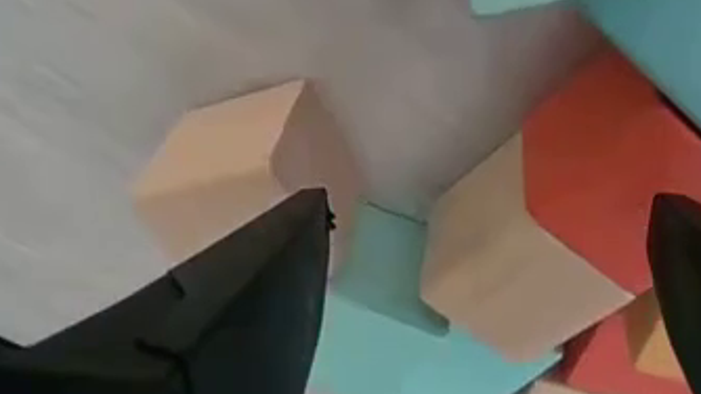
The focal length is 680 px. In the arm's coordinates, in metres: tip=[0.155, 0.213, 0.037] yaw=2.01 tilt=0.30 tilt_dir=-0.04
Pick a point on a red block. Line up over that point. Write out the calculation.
Red block: at (624, 164)
Spot straight below the gripper: (509, 77)
Gap right in the image ≈ 0.020 m
Gap up in the image ≈ 0.005 m (measured in the arm's xy plane; from this camera angle, the point appears below the landing spot)
Image right, in the arm's axes = (cos(yaw), sin(yaw)) = (cos(2.01), sin(2.01)) = (-0.425, 0.905)
Image up, in the arm's axes = (-sin(yaw), cos(yaw)) = (-0.905, -0.425)
Move = gap right × image right + gap up × image up = 0.020 × (-0.425, 0.905) + 0.005 × (-0.905, -0.425) = (-0.013, 0.016) m
Goal = tip + move = (0.155, 0.213) + (-0.013, 0.016) = (0.142, 0.229) m
Length of the move = √((-0.013)² + 0.016²) = 0.021 m
Already lined up (within 0.02 m)? 0.021 ≥ 0.02, so no
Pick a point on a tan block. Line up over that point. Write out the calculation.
Tan block: at (502, 265)
Spot straight below the gripper: (509, 77)
Gap right in the image ≈ 0.002 m
Gap up in the image ≈ -0.020 m
Image right, in the arm's axes = (cos(yaw), sin(yaw)) = (cos(2.01), sin(2.01)) = (-0.425, 0.905)
Image up, in the arm's axes = (-sin(yaw), cos(yaw)) = (-0.905, -0.425)
Move = gap right × image right + gap up × image up = 0.002 × (-0.425, 0.905) + (-0.020) × (-0.905, -0.425) = (0.017, 0.010) m
Goal = tip + move = (0.155, 0.213) + (0.017, 0.010) = (0.172, 0.223) m
Length of the move = √(0.017² + 0.010²) = 0.01972 m
Already lined up (within 0.02 m)? 0.01972 < 0.02, so yes
